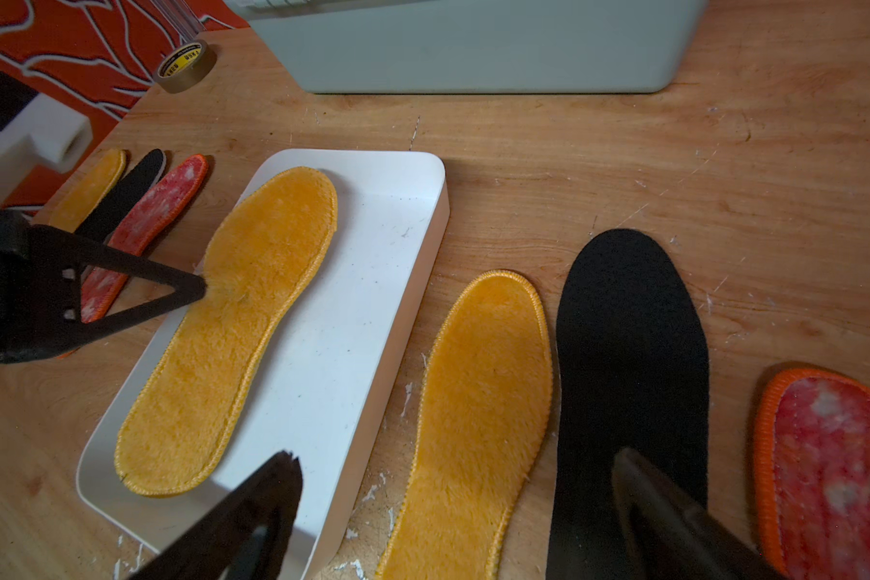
Query: from the fingertips, is the black insole near <633, 353> under 28 centimetres away
(Y/N)
Result: Y.
Query: Is the gripper going to be short of the yellow insole near <268, 244> even after moving 9 centimetres in the direction it points? (Y/N)
Result: Y.
Query: What's the sideways correction so the jaws line up with the red-and-white mottled insole near <839, 452>? No need to be exact. Spell it out.
Result: Eighteen centimetres to the right.
